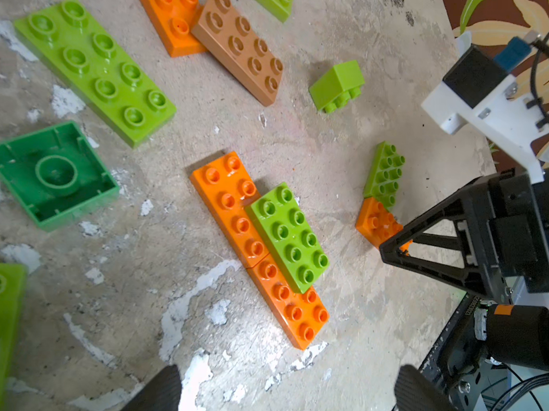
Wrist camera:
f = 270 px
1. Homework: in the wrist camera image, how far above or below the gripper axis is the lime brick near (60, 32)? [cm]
11.0 centimeters up.
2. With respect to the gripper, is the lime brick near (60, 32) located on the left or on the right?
Left.
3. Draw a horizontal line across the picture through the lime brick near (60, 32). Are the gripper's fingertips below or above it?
Below.
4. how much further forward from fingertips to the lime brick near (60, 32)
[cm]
8.9 centimeters.
